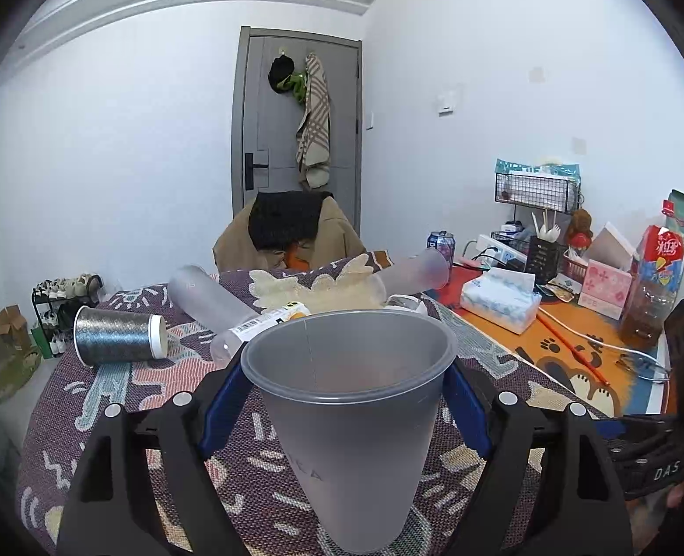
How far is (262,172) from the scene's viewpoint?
1566 mm

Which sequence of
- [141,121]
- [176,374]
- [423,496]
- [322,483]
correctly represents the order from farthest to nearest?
1. [141,121]
2. [176,374]
3. [423,496]
4. [322,483]

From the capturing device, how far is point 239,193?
155.3 cm

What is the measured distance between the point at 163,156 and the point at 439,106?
1.579 m

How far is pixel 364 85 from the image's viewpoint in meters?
1.562

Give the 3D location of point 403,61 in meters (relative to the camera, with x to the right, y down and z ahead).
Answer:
(0.353, -1.245, 1.145)

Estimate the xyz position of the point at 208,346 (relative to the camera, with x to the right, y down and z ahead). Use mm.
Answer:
(-193, 99, 346)

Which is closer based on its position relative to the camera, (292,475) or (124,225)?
(292,475)

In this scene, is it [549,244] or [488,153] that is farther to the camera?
[488,153]

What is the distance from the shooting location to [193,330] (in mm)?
383

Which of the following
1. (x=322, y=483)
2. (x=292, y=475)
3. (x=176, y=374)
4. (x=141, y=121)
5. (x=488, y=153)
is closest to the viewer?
(x=322, y=483)

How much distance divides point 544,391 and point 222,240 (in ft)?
3.605

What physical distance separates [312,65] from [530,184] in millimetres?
1529

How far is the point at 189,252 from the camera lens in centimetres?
154.0

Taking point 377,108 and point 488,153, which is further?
point 377,108

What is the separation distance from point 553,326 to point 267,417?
0.507 metres

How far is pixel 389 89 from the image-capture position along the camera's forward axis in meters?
1.332

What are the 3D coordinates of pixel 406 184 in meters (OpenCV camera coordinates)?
(0.359, -0.516, 1.405)

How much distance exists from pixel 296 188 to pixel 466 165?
109.8 cm

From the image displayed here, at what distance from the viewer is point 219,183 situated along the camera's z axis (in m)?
1.477

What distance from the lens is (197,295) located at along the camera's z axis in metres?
0.376

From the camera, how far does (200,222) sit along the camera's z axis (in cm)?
150.9

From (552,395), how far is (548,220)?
53.7 centimetres
